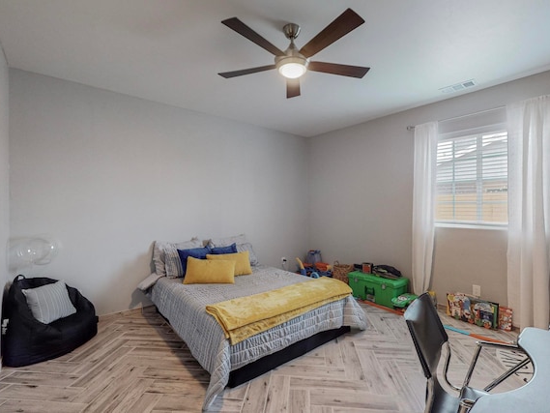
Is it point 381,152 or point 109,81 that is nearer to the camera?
point 109,81

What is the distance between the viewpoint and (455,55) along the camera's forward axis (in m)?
2.34

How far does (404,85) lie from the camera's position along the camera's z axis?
2.94 metres

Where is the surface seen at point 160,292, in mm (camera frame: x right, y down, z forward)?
(-1270, 960, 3018)

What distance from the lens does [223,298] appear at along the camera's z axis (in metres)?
2.50

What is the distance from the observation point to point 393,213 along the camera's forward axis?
385 cm

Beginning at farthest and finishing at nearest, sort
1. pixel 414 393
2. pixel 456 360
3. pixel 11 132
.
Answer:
1. pixel 11 132
2. pixel 456 360
3. pixel 414 393

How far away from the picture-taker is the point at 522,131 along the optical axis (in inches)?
106

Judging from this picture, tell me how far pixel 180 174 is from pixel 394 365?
328 centimetres

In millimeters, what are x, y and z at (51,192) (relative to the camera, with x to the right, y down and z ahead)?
(-2351, -143, 2887)

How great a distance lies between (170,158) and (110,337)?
2173mm

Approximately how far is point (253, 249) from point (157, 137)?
2.14 meters

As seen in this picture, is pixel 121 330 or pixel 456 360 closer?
pixel 456 360

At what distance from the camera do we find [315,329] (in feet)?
7.96

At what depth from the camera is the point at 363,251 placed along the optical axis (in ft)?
14.0

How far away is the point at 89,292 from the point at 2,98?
6.71ft

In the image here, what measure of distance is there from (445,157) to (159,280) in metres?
3.87

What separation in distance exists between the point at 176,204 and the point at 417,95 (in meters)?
3.39

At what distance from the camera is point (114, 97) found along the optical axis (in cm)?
323

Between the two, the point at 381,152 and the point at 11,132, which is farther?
the point at 381,152

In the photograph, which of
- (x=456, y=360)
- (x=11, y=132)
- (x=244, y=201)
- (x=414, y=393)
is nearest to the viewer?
(x=414, y=393)

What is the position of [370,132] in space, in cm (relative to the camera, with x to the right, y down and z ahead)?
(151, -115, 414)

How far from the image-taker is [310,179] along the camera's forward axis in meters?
5.19
